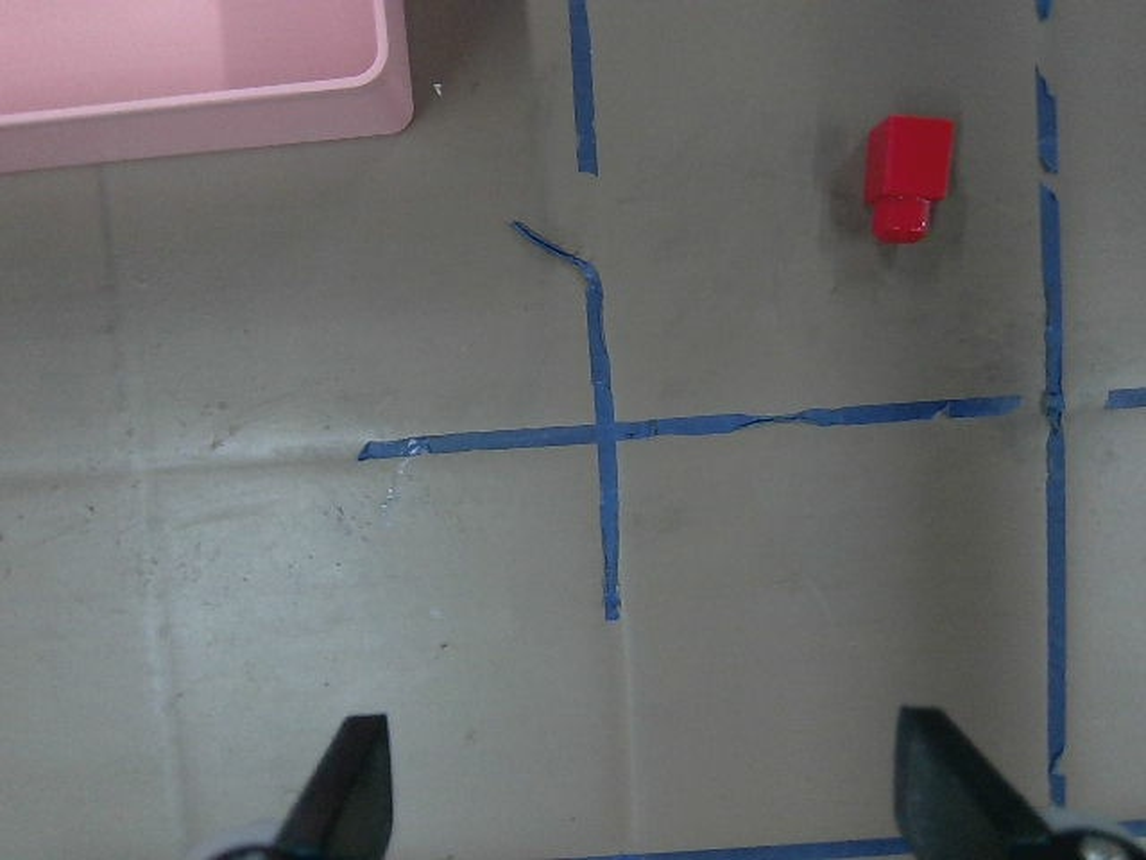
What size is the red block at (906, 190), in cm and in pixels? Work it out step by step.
True size ≈ 5.8 cm
Opposite edges: (902, 242), (913, 117)
Apparent size = √((913 − 902)² + (242 − 117)²) = 125 px
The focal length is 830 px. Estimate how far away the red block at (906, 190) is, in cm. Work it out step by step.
Depth = focal length × true size / apparent size = 830 × 5.8 / 125 = 38.5 cm
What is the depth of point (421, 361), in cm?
43.9
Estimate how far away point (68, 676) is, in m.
0.455
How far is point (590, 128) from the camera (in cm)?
42.8
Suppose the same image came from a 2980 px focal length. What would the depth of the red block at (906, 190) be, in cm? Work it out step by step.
Depth = focal length × true size / apparent size = 2980 × 5.8 / 125 = 138.3 cm
